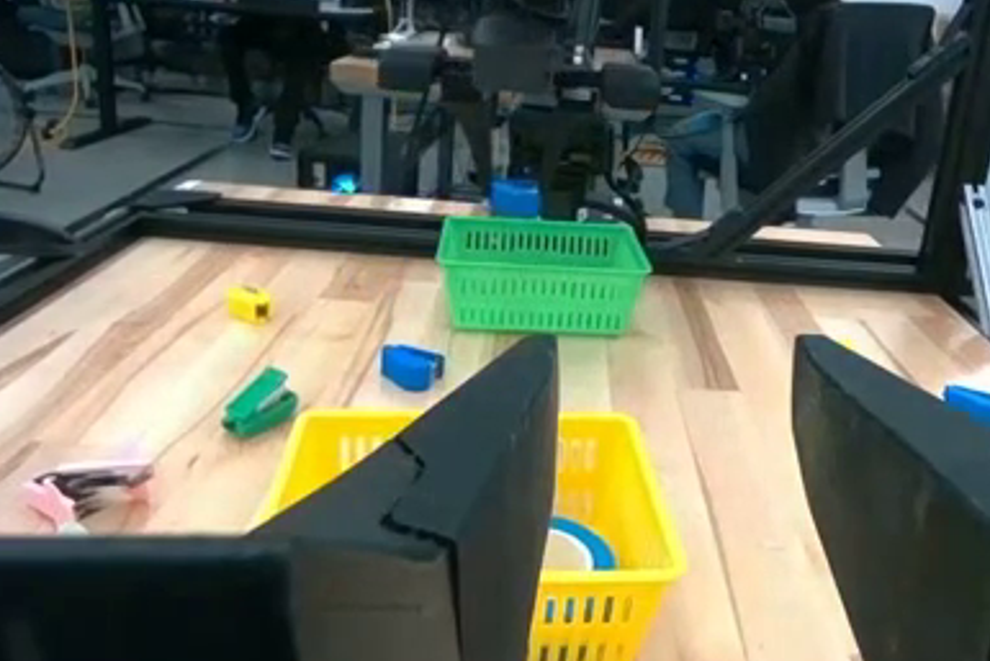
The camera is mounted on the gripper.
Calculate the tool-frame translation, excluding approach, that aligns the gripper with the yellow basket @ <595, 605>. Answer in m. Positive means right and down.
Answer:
[-0.014, 0.172]
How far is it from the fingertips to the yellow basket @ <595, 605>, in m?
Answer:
0.218
